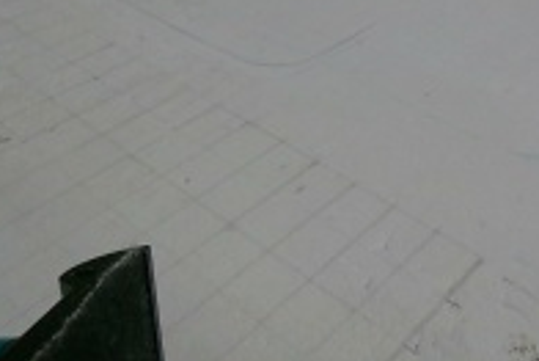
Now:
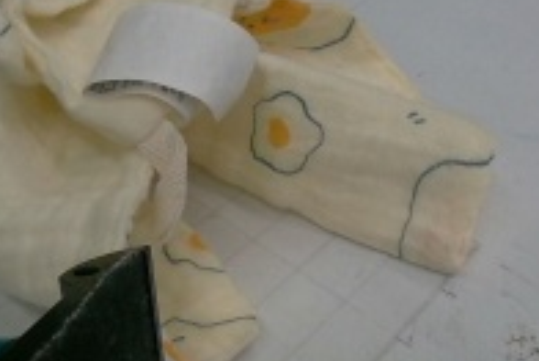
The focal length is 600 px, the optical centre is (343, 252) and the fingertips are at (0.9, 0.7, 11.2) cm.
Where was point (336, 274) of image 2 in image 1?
[347, 284]
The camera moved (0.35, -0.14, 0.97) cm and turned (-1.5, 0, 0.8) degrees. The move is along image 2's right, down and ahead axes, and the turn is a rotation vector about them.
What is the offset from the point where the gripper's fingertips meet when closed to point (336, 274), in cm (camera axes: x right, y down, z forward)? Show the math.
Same point in image 1: (347, 284)
Lens distortion: small
Corrected for the turn = (347, 284) rotated by (1.5, 0, -0.8) degrees = (347, 268)
Disparity in x = 347 - 336 = 11 px
Pixels from centre = 347 - 343 = 4 px
Depth = (focal length * move right - pixels from centre * move ahead) / disparity = (600 * 0.35 - 4 * 0.97) / 11 = (210 - 3.88) / 11 = 206.12 / 11 = 18.7 cm
Right of the camera = (x - centre x) * depth / focal length = (336 - 343) * 18.7 / 600 = -0.2 cm
Down from the camera = (y - centre y) * depth / focal length = (274 - 252) * 18.7 / 600 = 0.7 cm
From the fingertips = (right, down, depth) - fingertips = (-0.2, 0.7, 18.7) - (0.9, 0.7, 11.2) = (-1.1, 0.0, 7.5) cm
Would closing now pinch that exact spot? no
